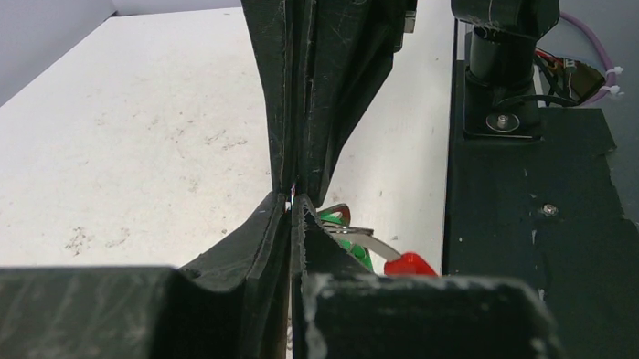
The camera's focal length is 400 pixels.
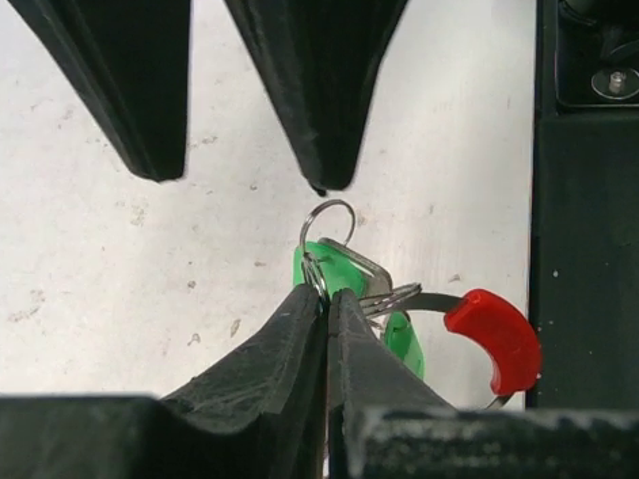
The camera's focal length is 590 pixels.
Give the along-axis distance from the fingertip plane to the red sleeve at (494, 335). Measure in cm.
0.9 centimetres
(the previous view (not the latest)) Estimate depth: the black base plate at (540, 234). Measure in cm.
30.6 centimetres
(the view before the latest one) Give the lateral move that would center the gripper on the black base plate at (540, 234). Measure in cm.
right by 18.9 centimetres
